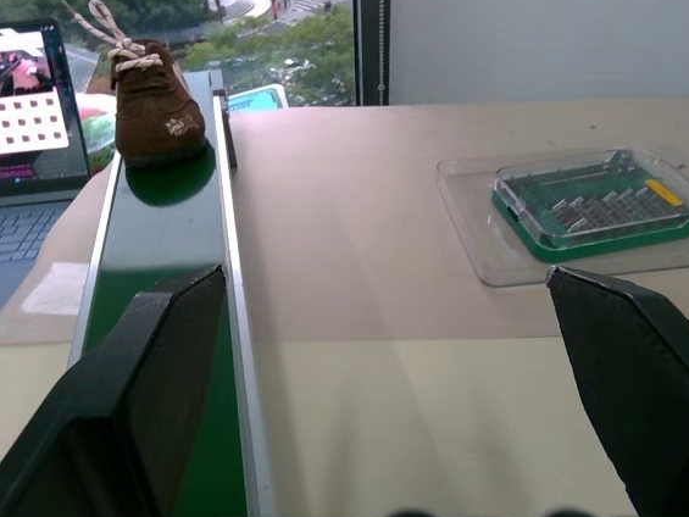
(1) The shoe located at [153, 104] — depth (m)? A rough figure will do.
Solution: 0.40
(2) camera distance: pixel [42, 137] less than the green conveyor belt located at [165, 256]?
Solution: No.
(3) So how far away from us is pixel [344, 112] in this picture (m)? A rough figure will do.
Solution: 0.62
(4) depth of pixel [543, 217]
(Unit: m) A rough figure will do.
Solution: 0.39
